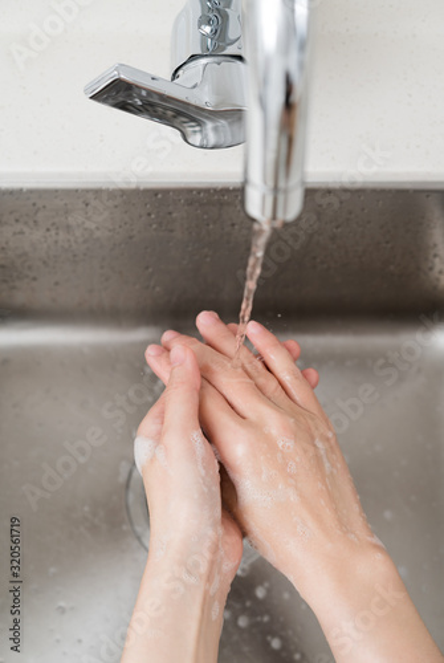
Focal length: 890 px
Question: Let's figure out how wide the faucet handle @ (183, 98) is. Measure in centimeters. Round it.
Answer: Maybe 4 cm.

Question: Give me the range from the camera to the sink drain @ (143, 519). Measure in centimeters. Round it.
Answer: 59 cm or so.

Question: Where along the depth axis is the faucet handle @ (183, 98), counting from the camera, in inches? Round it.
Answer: Roughly 19 in from the viewpoint.

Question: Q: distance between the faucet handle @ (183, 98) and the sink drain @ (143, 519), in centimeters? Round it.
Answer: Somewhere around 27 cm.

